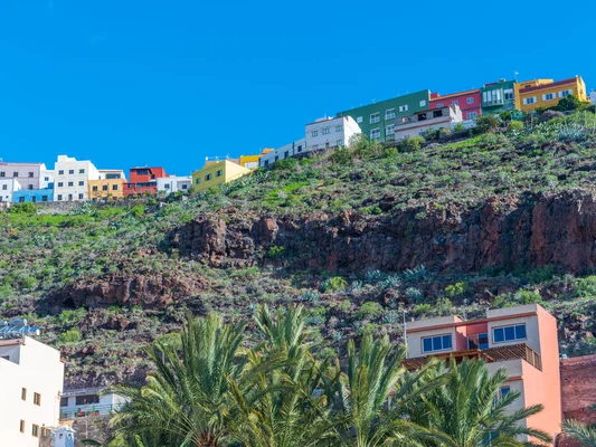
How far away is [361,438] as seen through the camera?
128ft

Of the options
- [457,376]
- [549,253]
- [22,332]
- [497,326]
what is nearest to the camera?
[457,376]

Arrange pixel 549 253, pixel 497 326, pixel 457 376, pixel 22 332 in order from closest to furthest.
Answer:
1. pixel 457 376
2. pixel 497 326
3. pixel 22 332
4. pixel 549 253

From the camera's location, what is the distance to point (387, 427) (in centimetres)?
3871

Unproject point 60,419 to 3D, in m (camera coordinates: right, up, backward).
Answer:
(-12.13, -10.04, -60.80)

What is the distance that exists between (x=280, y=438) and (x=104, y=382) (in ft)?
109

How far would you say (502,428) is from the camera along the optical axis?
131ft

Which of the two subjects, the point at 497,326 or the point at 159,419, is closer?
the point at 159,419

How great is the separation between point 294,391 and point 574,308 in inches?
1239

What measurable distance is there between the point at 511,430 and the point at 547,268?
39.9m

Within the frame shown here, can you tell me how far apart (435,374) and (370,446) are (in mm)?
4056

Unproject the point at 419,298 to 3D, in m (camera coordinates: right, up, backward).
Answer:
(8.12, -5.03, -79.11)

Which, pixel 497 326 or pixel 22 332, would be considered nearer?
pixel 497 326

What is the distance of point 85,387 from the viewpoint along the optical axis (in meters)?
70.1

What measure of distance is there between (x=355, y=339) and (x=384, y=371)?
32099 millimetres

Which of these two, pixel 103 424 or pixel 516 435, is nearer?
pixel 516 435

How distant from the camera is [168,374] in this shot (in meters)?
41.4

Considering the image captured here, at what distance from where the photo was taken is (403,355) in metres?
40.9

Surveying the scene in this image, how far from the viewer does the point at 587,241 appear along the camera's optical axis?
256 ft

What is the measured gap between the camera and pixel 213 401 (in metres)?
40.7

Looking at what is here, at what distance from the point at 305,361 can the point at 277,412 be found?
10.7ft

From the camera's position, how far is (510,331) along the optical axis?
53112mm

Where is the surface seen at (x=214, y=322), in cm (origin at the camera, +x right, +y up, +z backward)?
(-294, -347, -4166)
